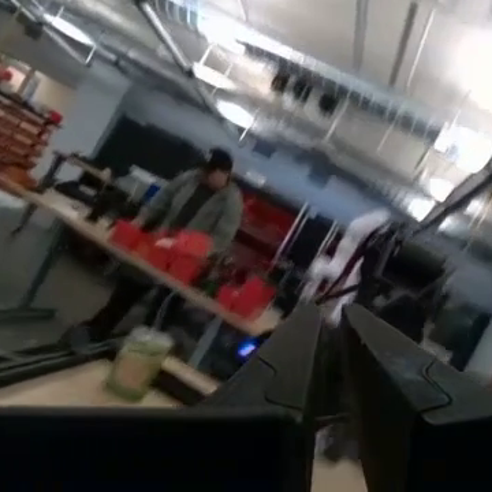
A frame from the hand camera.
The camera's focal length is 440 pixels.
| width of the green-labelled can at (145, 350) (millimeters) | 68 |
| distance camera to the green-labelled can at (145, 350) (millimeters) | 690 |
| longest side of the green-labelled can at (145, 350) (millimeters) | 113 |
